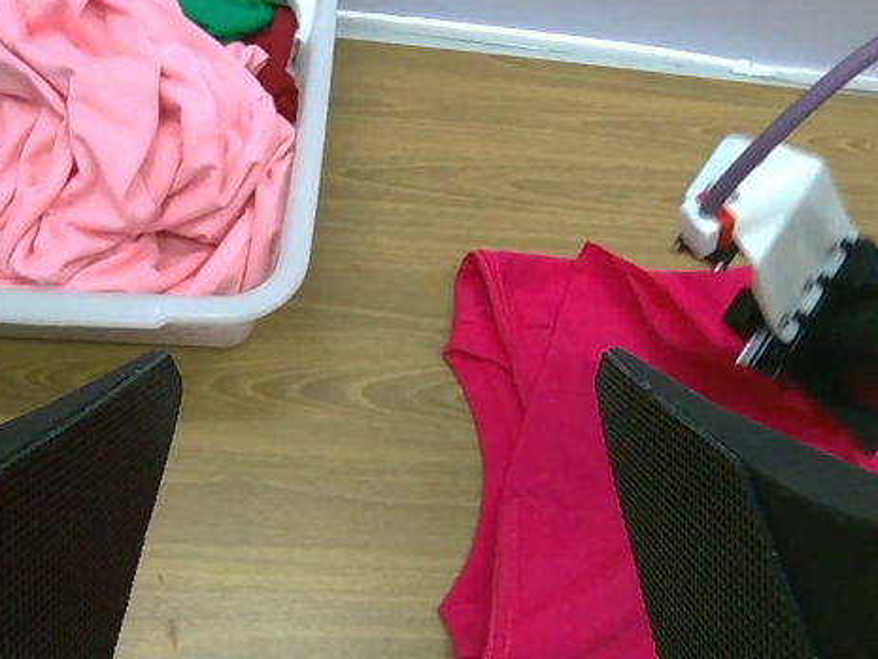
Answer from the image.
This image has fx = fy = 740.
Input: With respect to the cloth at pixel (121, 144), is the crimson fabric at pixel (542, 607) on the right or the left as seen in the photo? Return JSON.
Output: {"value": "right"}
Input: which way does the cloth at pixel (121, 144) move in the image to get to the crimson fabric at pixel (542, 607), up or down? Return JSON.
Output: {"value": "down"}
